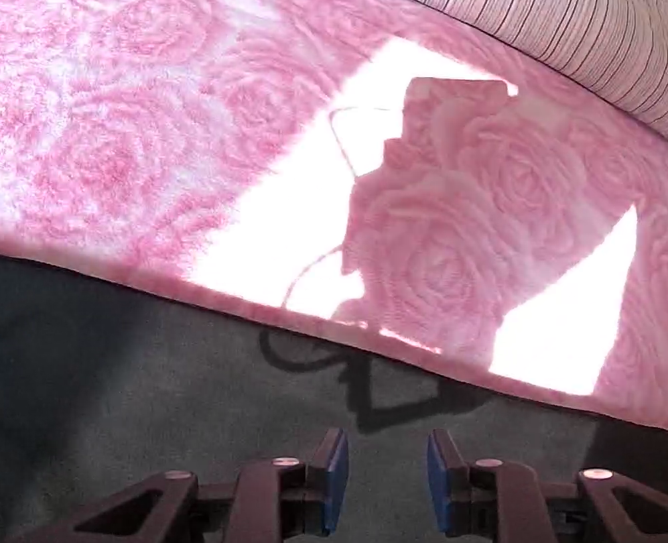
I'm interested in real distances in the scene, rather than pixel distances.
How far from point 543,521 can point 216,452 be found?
160 mm

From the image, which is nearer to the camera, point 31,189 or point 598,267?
point 31,189

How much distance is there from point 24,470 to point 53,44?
27.4 centimetres

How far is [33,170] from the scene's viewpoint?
0.241m

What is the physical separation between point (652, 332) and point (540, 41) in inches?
11.01

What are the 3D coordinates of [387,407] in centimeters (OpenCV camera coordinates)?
(2.5, 6.5, 23.4)

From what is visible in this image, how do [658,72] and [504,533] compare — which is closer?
[504,533]

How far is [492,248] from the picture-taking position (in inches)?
11.99

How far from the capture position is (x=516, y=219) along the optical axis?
12.74 inches

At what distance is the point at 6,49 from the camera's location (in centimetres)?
27.4

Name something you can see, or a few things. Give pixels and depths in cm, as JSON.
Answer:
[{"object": "striped white-and-grey quilt", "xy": [636, 26], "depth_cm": 38.0}]

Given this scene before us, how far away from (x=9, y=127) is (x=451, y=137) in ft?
0.958

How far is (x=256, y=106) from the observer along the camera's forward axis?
30.4 centimetres

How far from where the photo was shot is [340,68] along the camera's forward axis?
0.340 metres

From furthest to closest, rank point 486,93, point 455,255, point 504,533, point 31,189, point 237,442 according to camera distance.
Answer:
point 486,93
point 455,255
point 31,189
point 237,442
point 504,533

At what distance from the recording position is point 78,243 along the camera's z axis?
0.757ft

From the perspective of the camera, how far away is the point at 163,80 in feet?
0.966

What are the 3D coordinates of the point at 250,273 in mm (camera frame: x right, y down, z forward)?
(-42, 1, 251)
